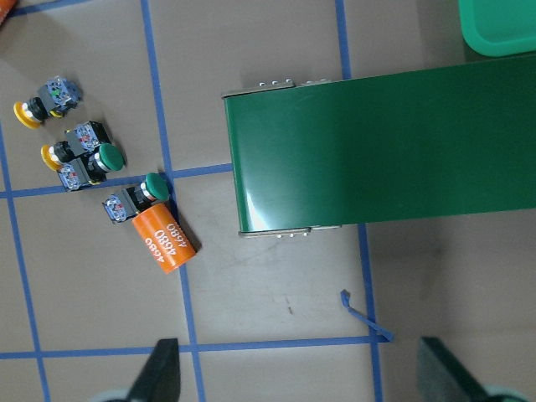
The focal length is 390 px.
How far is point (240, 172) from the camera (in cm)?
42.2
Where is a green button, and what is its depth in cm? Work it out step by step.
Pixel: (157, 186)
Edges: (147, 176), (167, 197)
Apparent span = sqrt((167 - 147)^2 + (197 - 176)^2) = 29 px
Actual span ≈ 3.6 cm
Depth = focal length * actual span / apparent span = 390 * 3.6 / 29 = 48.4 cm
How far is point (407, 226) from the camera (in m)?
0.473
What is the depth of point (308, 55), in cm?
46.8
